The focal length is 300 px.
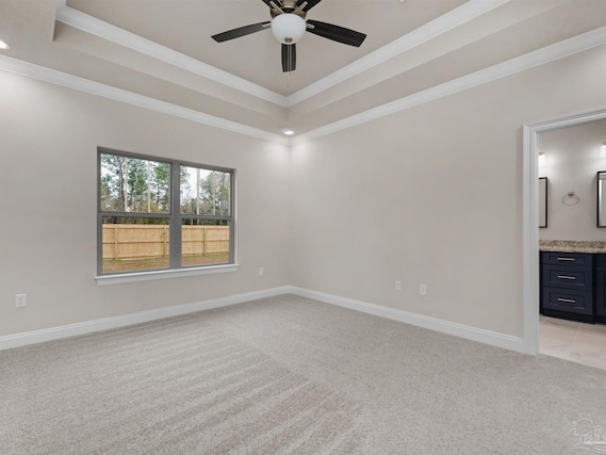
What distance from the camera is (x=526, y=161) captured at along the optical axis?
9.21ft

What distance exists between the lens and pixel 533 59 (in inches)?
109

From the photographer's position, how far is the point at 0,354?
2.50 m

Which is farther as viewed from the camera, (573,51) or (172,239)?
(172,239)

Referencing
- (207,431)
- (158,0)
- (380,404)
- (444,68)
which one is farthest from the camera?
(444,68)

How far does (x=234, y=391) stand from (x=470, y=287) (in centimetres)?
254

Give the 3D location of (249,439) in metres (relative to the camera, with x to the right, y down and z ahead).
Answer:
(-0.29, 1.14, 1.59)

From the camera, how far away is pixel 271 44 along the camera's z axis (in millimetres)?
3011

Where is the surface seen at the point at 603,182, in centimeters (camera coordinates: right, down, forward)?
(390, -58, 407)

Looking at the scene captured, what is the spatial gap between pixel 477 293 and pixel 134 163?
413cm

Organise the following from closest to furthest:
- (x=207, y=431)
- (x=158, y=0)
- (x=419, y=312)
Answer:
1. (x=207, y=431)
2. (x=158, y=0)
3. (x=419, y=312)

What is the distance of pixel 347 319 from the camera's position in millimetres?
3761

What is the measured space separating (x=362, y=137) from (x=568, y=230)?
316 cm

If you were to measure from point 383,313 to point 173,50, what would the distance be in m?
3.90

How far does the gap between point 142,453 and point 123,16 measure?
10.7 ft

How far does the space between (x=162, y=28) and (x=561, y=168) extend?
17.5ft

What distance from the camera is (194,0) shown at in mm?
2396

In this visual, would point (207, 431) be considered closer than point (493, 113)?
Yes

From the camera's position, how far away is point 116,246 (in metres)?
3.39

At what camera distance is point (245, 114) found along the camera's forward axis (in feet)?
13.1

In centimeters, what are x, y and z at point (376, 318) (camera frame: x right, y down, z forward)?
(93, 115, 383)

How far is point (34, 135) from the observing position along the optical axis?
2758 millimetres

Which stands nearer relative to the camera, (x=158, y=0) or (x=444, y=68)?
(x=158, y=0)
